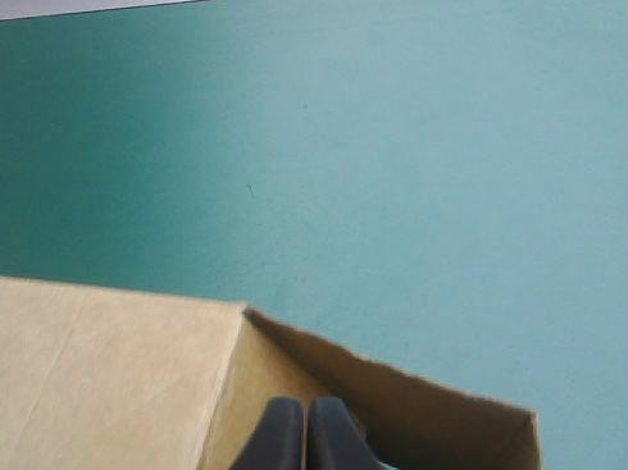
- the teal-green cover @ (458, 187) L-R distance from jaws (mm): right: 117
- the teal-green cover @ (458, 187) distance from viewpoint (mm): 467
